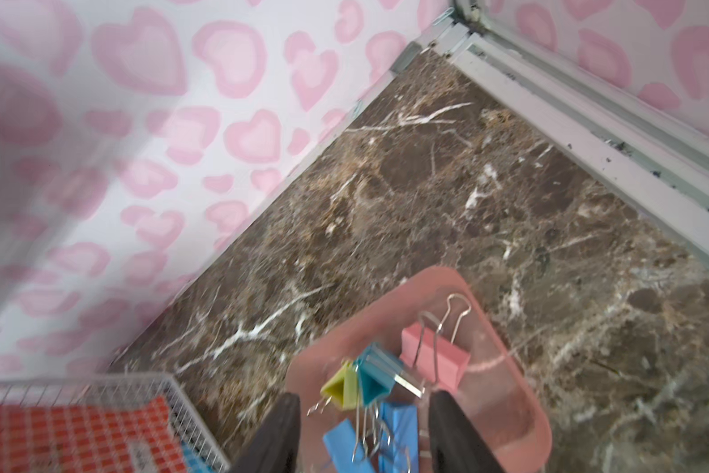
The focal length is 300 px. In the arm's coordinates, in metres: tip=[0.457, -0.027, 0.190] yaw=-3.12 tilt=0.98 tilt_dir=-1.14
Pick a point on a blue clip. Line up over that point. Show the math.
Blue clip: pixel (397, 455)
Where the gripper would land: (477, 391)
Error right in the picture ≈ -0.060 m
Error up in the picture ≈ -0.042 m
Picture right, in the arm's axes = (cos(yaw), sin(yaw)) = (cos(-3.12), sin(-3.12)) = (-1.000, -0.022)
Picture up, in the arm's axes = (-sin(yaw), cos(yaw)) = (0.022, -1.000)
Move = error right × picture right + error up × picture up = -0.060 × (-1.000, -0.022) + (-0.042) × (0.022, -1.000) = (0.059, 0.043) m
New position = tip + move = (0.457, -0.027) + (0.059, 0.043) = (0.516, 0.016) m
Length of the move = √(0.059² + 0.043²) = 0.073 m
Lined up before the move (within 0.02 m)? 0.073 ≥ 0.02, so no
